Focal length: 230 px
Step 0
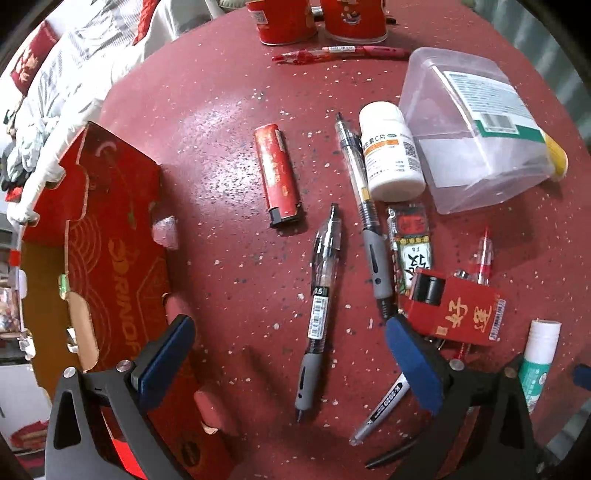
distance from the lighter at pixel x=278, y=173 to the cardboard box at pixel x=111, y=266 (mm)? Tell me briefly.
Roughly 117 mm.
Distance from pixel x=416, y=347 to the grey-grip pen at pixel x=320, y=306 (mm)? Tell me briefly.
Straight line: 57 mm.
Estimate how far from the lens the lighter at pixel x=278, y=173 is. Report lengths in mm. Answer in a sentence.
The depth is 134 mm.
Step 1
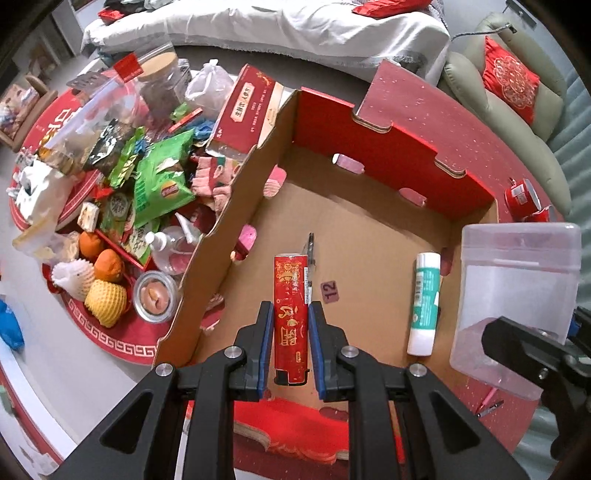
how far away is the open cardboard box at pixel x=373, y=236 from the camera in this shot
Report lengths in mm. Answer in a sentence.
That's 235 mm.
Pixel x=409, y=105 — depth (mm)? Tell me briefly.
Depth: 292 mm.
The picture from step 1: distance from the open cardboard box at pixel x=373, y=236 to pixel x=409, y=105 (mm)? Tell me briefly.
roughly 267 mm
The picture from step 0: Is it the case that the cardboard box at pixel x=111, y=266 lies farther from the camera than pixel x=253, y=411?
no
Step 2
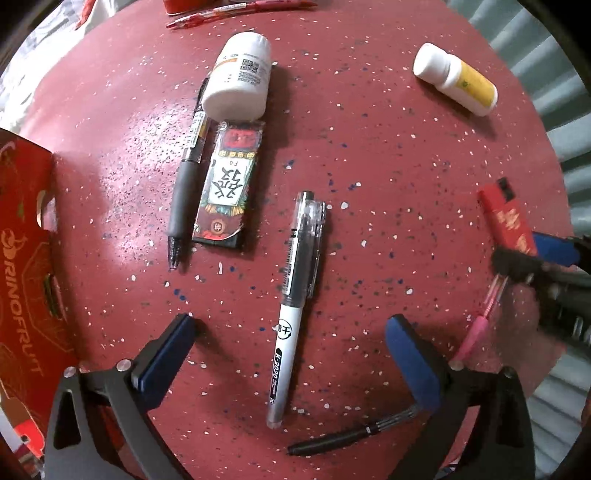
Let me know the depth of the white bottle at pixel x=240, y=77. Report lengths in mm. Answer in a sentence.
The depth is 79 mm.
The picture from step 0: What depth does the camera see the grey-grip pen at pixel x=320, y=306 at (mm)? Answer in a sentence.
The depth is 119 mm.
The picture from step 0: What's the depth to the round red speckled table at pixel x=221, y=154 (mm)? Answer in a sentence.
Its depth is about 158 mm.
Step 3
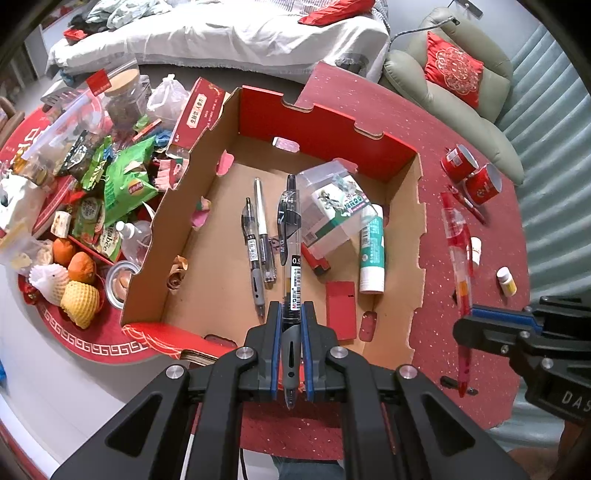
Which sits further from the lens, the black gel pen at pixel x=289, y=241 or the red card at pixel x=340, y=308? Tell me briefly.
The red card, by depth.
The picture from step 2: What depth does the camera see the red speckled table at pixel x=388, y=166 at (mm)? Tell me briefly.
Around 110 mm.
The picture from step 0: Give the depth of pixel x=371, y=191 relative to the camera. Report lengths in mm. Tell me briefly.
Around 114 mm.
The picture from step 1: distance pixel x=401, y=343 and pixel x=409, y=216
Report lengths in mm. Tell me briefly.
Somewhere around 148 mm.
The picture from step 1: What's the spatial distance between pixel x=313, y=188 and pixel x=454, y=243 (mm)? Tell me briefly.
189 mm or so.
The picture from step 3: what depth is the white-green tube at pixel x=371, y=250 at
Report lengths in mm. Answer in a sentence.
That's 250 mm.
